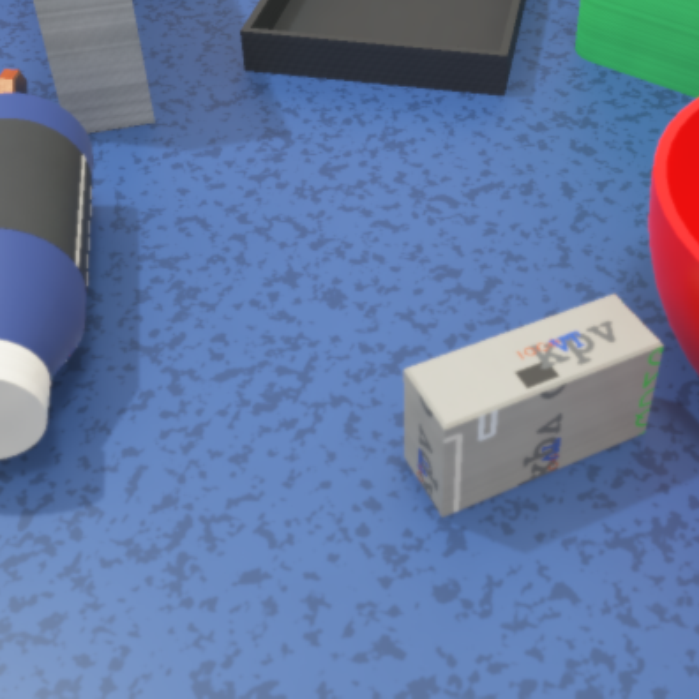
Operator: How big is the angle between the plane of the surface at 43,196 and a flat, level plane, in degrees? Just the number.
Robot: 39
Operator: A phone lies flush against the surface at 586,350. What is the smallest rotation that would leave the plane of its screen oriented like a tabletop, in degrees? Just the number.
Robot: 0
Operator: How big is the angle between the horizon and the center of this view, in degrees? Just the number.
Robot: 45
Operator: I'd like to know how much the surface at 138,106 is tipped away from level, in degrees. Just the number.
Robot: 90
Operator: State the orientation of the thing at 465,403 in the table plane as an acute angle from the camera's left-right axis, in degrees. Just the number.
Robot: 24
